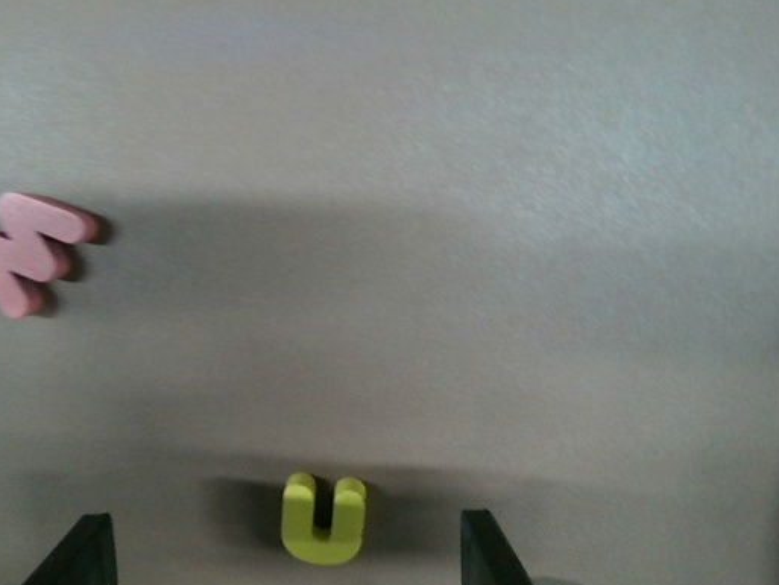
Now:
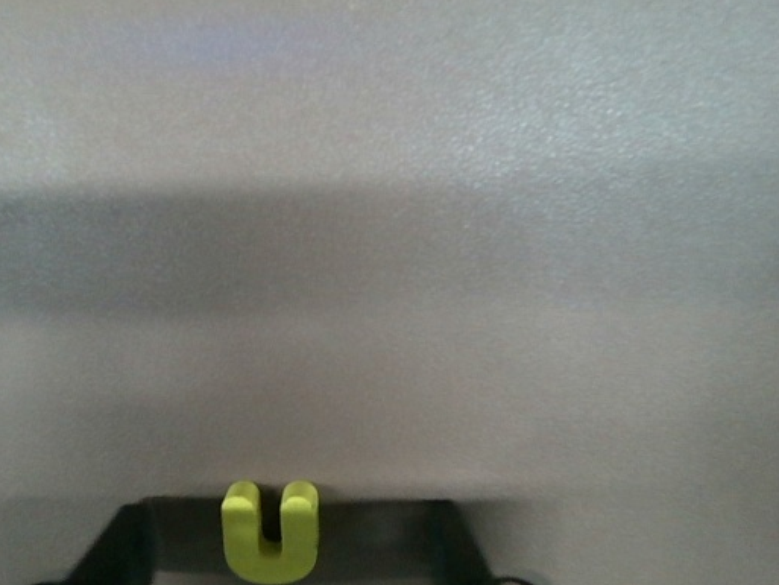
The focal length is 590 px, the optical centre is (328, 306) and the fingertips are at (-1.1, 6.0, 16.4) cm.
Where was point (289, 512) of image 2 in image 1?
[341, 504]
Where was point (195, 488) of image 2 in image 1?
[242, 469]
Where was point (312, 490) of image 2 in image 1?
[361, 485]
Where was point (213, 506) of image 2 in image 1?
[266, 488]
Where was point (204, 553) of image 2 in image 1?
[250, 530]
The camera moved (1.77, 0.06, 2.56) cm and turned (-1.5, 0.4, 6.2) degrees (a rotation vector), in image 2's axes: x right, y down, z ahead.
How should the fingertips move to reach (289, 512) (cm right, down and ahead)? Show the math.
Same point in image 1: (341, 504)
Lens distortion: small
With the camera's turn undone = (341, 504) rotated by (1.5, -0.4, -6.2) degrees = (357, 485)
Shift in x = 357 - 289 = 68 px
Pixels from centre = 357 - 328 = 29 px
Depth = (focal length * move right - pixels from centre * move ahead) / shift = (590 * 1.77 - 29 * 2.56) / 68 = (1044.3 - 74.24) / 68 = 970.06 / 68 = 14.3 cm
Right of the camera = (x - centre x) * depth / focal length = (289 - 328) * 14.3 / 590 = -0.9 cm
Down from the camera = (y - centre y) * depth / focal length = (512 - 306) * 14.3 / 590 = 5.0 cm
From the fingertips = (right, down, depth) - fingertips = (-0.9, 5.0, 14.3) - (-1.1, 6.0, 16.4) = (0.2, -1.0, -2.1) cm
Between the fingers? maybe
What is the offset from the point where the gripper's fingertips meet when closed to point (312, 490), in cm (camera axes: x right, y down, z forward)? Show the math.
Same point in image 1: (361, 485)
Lens distortion: small
With the camera's turn undone = (361, 485) rotated by (1.5, -0.4, -6.2) degrees = (375, 464)
Shift in x = 375 - 312 = 63 px
Pixels from centre = 375 - 328 = 47 px
Depth = (focal length * move right - pixels from centre * move ahead) / shift = (590 * 1.77 - 47 * 2.56) / 63 = (1044.3 - 120.32) / 63 = 923.98 / 63 = 14.7 cm
Right of the camera = (x - centre x) * depth / focal length = (312 - 328) * 14.7 / 590 = -0.4 cm
Down from the camera = (y - centre y) * depth / focal length = (490 - 306) * 14.7 / 590 = 4.6 cm
From the fingertips = (right, down, depth) - fingertips = (-0.4, 4.6, 14.7) - (-1.1, 6.0, 16.4) = (0.7, -1.4, -1.7) cm
Between the fingers? maybe
